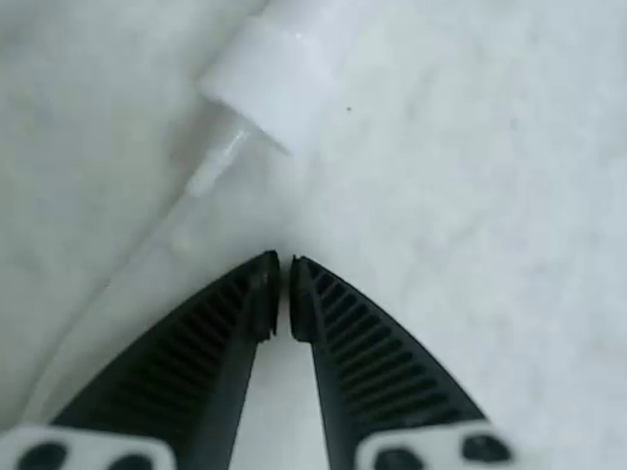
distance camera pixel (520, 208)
6.5 in
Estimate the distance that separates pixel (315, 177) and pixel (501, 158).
2.3 in
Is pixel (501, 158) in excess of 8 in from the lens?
Nope
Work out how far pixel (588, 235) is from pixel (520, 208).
0.9 in
